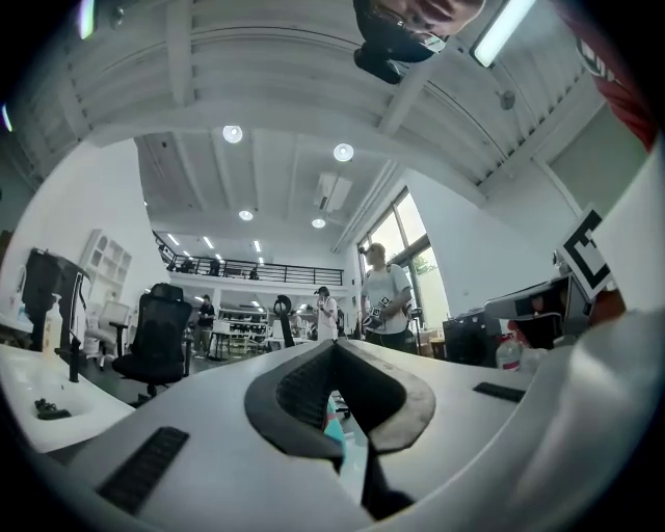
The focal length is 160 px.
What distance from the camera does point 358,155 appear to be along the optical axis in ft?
15.740

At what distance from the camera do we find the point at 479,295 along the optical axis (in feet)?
6.921

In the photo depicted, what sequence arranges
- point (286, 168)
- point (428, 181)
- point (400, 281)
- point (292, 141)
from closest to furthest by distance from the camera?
1. point (400, 281)
2. point (428, 181)
3. point (292, 141)
4. point (286, 168)

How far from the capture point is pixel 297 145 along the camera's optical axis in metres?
4.520

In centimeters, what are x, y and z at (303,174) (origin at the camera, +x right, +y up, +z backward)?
(-113.9, 343.0, -555.1)

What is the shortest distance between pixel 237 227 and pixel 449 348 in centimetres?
873.4

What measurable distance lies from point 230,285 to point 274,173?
502.0 cm

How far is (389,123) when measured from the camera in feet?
3.975

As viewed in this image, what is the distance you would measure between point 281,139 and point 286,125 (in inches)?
180.29

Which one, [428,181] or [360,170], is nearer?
[428,181]

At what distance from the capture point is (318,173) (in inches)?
217.39

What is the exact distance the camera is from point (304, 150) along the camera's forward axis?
185.07 inches

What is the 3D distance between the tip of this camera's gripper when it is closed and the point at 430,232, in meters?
3.955

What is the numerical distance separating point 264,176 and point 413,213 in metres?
5.705

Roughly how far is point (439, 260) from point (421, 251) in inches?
43.14

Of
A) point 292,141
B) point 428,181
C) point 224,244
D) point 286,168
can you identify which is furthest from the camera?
point 224,244

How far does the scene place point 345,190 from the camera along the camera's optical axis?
5726 mm

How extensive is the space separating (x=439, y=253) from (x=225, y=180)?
25.830 ft

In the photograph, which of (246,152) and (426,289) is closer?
(426,289)

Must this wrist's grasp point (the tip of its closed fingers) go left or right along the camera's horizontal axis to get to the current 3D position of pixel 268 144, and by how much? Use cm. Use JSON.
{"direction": "left", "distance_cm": 226.7}

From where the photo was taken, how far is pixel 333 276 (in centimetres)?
813.2

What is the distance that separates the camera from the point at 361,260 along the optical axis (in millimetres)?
7348

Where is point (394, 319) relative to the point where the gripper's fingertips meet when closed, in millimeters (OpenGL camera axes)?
(556, -471, -1261)

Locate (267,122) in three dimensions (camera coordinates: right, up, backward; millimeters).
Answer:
(-605, 1297, -1099)

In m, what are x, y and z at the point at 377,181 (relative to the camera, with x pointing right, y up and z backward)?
(1.497, 2.791, -4.927)

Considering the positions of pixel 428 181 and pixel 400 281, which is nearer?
pixel 400 281

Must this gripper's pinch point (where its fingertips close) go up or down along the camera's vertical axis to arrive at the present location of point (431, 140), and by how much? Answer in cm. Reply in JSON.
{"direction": "up", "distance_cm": 159.5}
